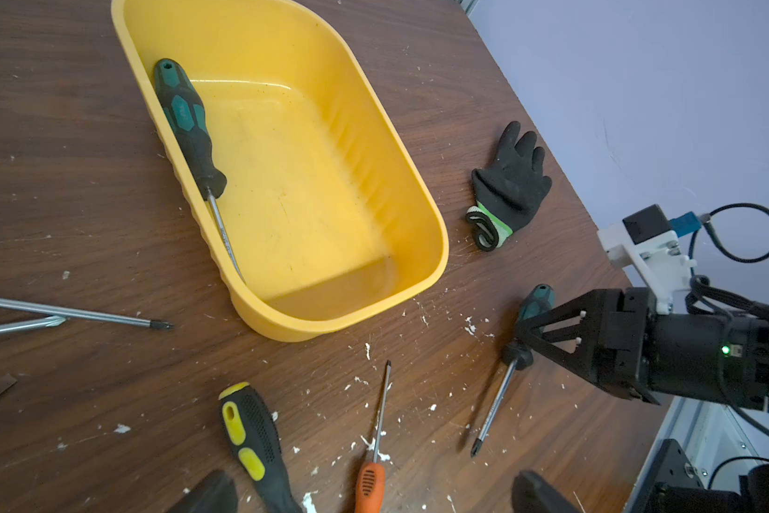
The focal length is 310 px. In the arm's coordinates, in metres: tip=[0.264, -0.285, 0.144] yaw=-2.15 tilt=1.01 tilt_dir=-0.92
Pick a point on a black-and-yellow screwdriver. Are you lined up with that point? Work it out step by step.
Black-and-yellow screwdriver: pixel (252, 432)
Where the gripper would land if lowered vertically: (283, 469)
Offset right in the picture ≈ -0.021 m
Offset up in the picture ≈ 0.017 m
Picture right, in the arm's axes = (cos(yaw), sin(yaw)) = (cos(-2.15), sin(-2.15)) = (-0.547, -0.837)
Picture up, in the arm's axes = (-sin(yaw), cos(yaw)) = (0.837, -0.547)
Move = offset right × picture right + offset up × picture up = -0.021 × (-0.547, -0.837) + 0.017 × (0.837, -0.547) = (0.026, 0.008) m
New position = tip + move = (0.264, -0.285) + (0.026, 0.008) = (0.290, -0.277) m
Length of the move = √(0.026² + 0.008²) = 0.027 m
Lined up (within 0.02 m)? 0.027 ≥ 0.02, so no
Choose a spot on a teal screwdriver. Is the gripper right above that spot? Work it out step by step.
Teal screwdriver: pixel (177, 95)
Where the gripper would land if lowered vertically: (283, 469)
Offset right in the picture ≈ -0.102 m
Offset up in the picture ≈ 0.216 m
Picture right, in the arm's axes = (cos(yaw), sin(yaw)) = (cos(-2.15), sin(-2.15)) = (-0.547, -0.837)
Picture up, in the arm's axes = (-sin(yaw), cos(yaw)) = (0.837, -0.547)
Move = offset right × picture right + offset up × picture up = -0.102 × (-0.547, -0.837) + 0.216 × (0.837, -0.547) = (0.237, -0.033) m
New position = tip + move = (0.264, -0.285) + (0.237, -0.033) = (0.501, -0.318) m
Length of the move = √(0.237² + (-0.033)²) = 0.239 m
Lined up (within 0.02 m)? 0.239 ≥ 0.02, so no
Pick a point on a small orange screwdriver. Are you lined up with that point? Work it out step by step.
Small orange screwdriver: pixel (367, 487)
Where the gripper would land if lowered vertically: (283, 469)
Offset right in the picture ≈ 0.057 m
Offset up in the picture ≈ -0.010 m
Picture right, in the arm's axes = (cos(yaw), sin(yaw)) = (cos(-2.15), sin(-2.15)) = (-0.547, -0.837)
Picture up, in the arm's axes = (-sin(yaw), cos(yaw)) = (0.837, -0.547)
Move = offset right × picture right + offset up × picture up = 0.057 × (-0.547, -0.837) + (-0.010) × (0.837, -0.547) = (-0.040, -0.042) m
New position = tip + move = (0.264, -0.285) + (-0.040, -0.042) = (0.224, -0.327) m
Length of the move = √((-0.040)² + (-0.042)²) = 0.058 m
Lined up (within 0.02 m)? 0.058 ≥ 0.02, so no
